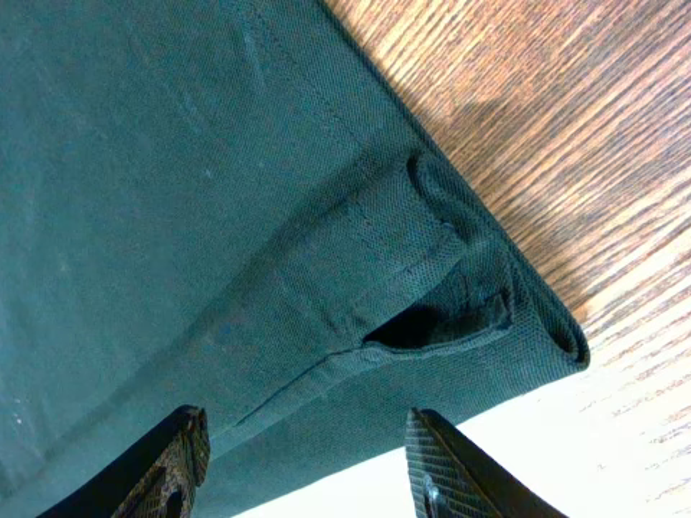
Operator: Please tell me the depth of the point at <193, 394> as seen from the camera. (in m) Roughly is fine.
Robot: 0.20 m
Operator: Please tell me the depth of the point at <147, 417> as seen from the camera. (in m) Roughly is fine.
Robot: 0.22 m
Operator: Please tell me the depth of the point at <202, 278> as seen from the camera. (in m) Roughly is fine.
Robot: 0.18 m
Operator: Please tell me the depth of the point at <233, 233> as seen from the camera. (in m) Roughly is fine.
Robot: 0.17 m
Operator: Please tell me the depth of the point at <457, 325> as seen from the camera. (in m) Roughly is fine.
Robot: 0.14 m
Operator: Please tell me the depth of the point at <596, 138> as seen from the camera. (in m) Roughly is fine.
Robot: 0.12 m
